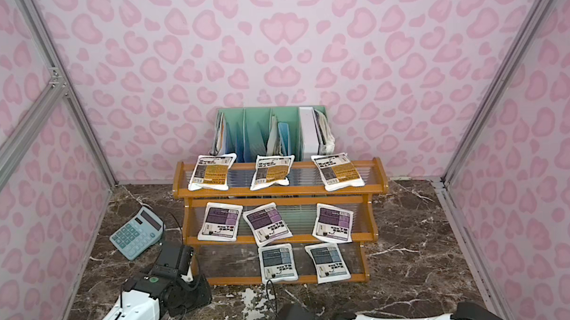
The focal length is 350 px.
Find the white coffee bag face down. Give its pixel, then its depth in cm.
(212, 171), 81.9 cm
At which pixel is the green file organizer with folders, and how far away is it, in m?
(304, 133), 0.980 m
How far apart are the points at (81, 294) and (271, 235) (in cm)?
55.7
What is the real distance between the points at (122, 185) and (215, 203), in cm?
46.5
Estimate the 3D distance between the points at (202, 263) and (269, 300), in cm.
23.3
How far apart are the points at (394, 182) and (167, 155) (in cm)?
79.3
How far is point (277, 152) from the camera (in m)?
0.981
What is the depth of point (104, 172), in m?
1.213
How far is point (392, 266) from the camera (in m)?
1.020
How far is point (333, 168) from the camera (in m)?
0.831
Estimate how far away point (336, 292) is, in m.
0.966
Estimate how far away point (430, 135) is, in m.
1.141
